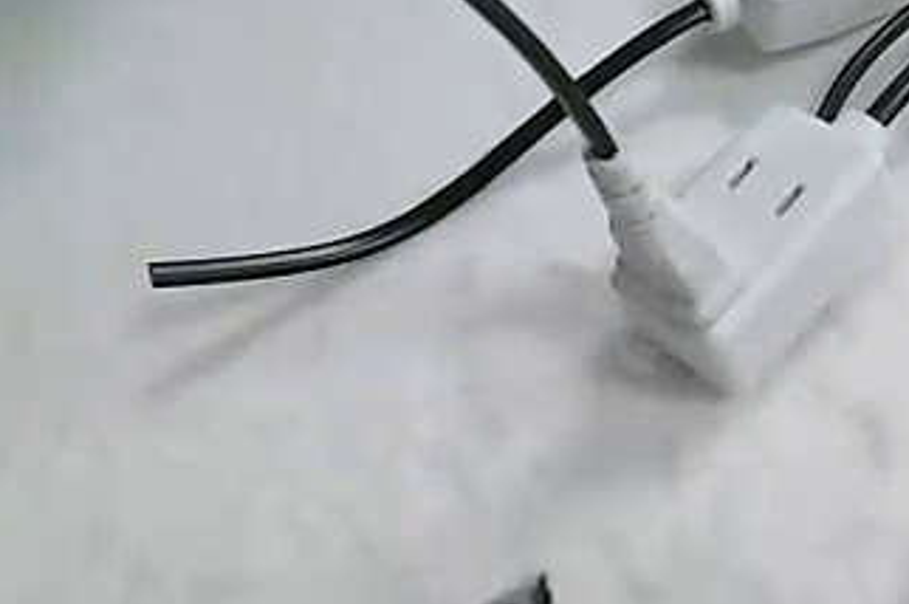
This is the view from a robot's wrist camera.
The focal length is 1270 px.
What's the overall length of the plug @ 780,218 (millimetres)?
Answer:
57
Any idea how wide the plug @ 780,218 is (millimetres)?
Answer:
34
From where this photo was taken, how far away is the plug @ 780,218 (millimetres)?
Answer:
221
